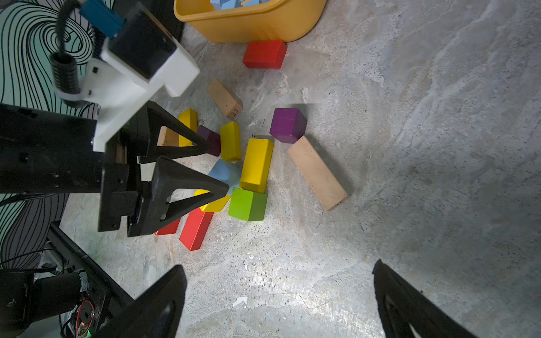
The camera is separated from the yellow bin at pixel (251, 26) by 0.242m.
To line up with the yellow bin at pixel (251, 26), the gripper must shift left.
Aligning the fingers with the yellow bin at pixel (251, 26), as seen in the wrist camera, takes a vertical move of 0.130m up.
